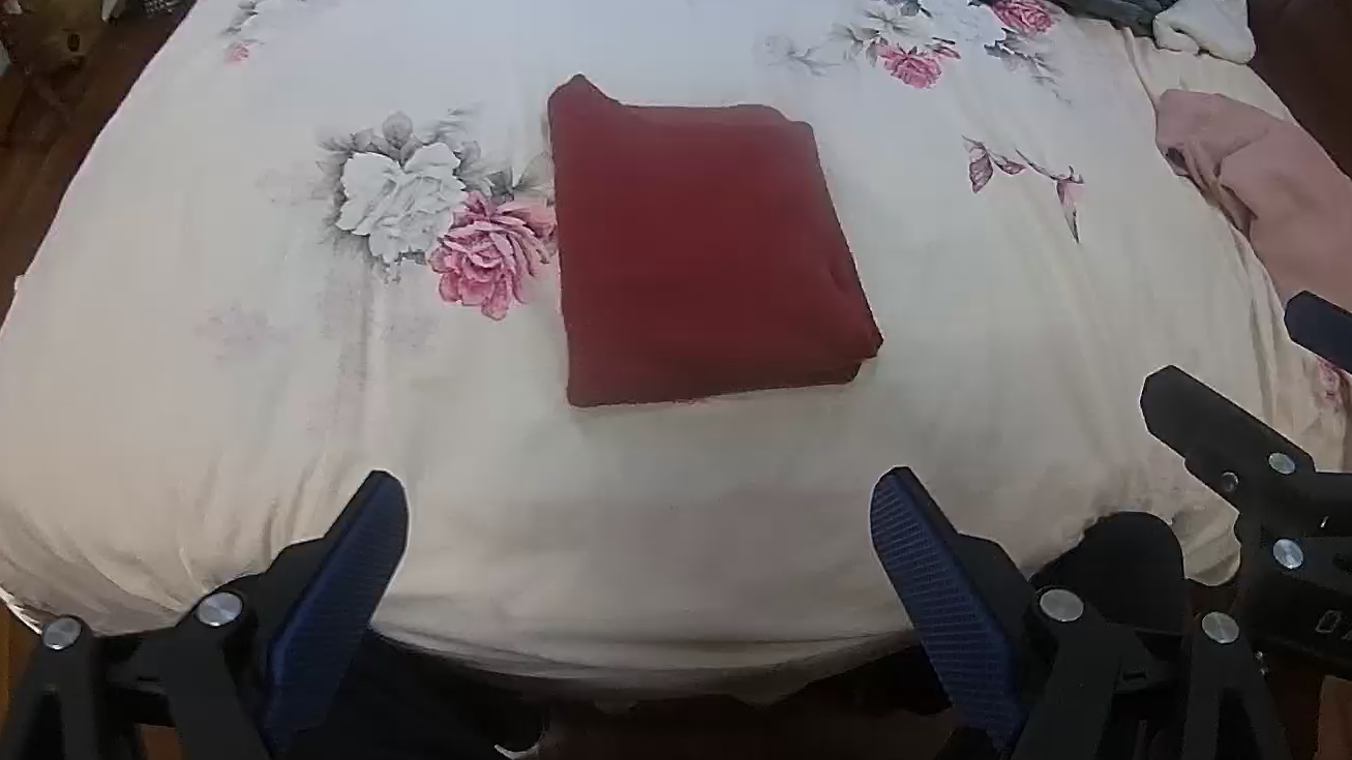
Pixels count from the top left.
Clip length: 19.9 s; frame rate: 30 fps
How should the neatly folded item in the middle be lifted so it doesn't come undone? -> Support it from underneath, keeping it level
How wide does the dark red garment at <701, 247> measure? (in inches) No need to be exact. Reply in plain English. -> About 9 inches.
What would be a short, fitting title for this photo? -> Freshly Folded in Red
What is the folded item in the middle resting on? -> A bed with a floral cover
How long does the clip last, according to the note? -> The clip lasts 19.9 seconds.
